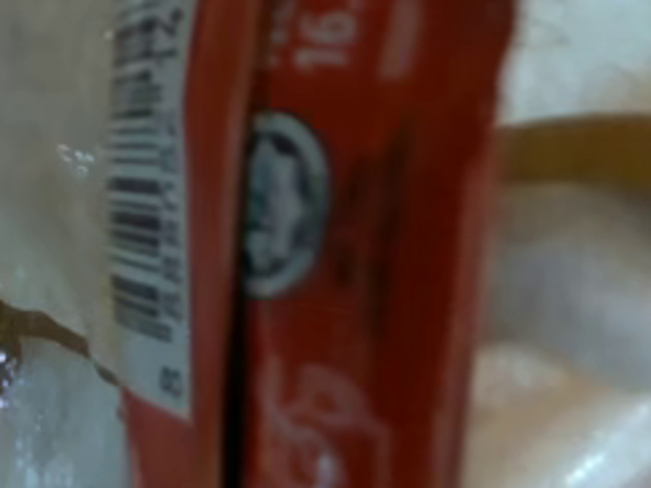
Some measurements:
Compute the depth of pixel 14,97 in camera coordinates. Pixel 14,97 is at a depth of 10.7cm.
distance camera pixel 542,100 Pixel 542,100 is at a depth of 12.1cm.
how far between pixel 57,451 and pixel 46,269 The vector from pixel 57,451 to pixel 46,269 has a length of 2.6cm.
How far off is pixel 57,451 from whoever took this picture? From the viewpoint of this photo, pixel 57,451 is 11.9cm away.
